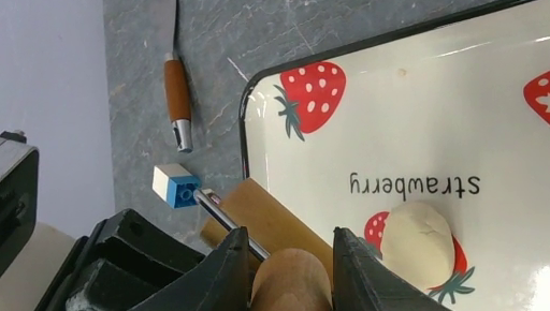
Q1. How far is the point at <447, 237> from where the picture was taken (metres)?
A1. 0.288

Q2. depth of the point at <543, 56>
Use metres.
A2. 0.250

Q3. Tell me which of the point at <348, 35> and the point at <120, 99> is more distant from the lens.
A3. point at <120, 99>

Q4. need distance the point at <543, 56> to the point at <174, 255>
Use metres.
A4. 0.220

